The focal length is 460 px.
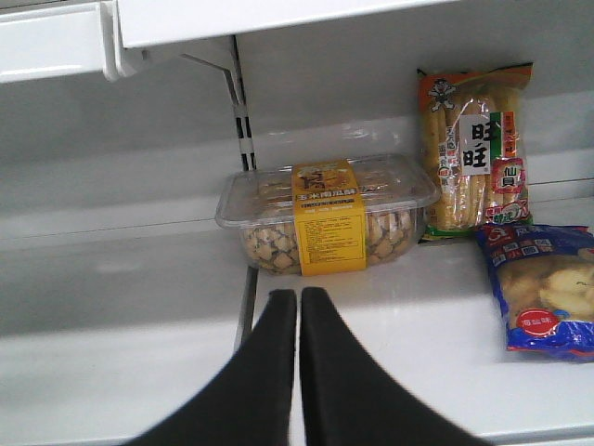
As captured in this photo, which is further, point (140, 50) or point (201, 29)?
point (140, 50)

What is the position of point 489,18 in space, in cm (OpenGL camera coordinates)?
(22.4, 22.4, -54.0)

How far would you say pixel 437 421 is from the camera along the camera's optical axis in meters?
0.063

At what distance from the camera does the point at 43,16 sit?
22.2cm

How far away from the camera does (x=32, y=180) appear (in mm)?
633

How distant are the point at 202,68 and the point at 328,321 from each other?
0.525 meters

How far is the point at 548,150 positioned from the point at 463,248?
19.7 centimetres

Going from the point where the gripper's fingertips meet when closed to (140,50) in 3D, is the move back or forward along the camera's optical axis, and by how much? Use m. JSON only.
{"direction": "forward", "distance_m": 0.114}

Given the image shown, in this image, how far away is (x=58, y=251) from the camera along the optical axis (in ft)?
2.157

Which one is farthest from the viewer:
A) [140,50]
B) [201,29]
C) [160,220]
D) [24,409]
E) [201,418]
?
[160,220]

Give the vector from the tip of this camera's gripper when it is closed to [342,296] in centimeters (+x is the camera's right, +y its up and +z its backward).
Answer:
(4.7, -6.2, -36.0)

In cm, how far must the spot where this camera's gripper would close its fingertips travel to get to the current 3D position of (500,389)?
29.8

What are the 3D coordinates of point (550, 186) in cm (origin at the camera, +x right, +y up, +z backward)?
(34.5, 3.1, -63.0)

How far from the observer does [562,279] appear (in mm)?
408

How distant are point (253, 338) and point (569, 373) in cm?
36.0

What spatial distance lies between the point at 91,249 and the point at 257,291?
288 mm

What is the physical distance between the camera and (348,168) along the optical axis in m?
0.561

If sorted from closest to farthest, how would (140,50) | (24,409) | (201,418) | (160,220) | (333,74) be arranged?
1. (201,418)
2. (140,50)
3. (24,409)
4. (333,74)
5. (160,220)

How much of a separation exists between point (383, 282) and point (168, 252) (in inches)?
11.82

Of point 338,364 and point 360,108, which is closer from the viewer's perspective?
point 338,364

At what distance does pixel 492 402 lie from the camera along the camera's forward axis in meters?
0.342

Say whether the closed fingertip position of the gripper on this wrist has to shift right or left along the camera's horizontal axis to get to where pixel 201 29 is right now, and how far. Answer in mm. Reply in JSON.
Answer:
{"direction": "left", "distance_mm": 42}

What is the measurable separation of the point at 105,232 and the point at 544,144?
2.018 feet

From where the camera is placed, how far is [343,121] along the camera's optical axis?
1.952 feet

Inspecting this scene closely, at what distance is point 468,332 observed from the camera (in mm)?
413

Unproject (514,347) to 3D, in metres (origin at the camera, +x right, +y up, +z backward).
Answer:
(0.169, -0.108, -0.360)

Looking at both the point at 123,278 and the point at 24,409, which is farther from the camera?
the point at 123,278
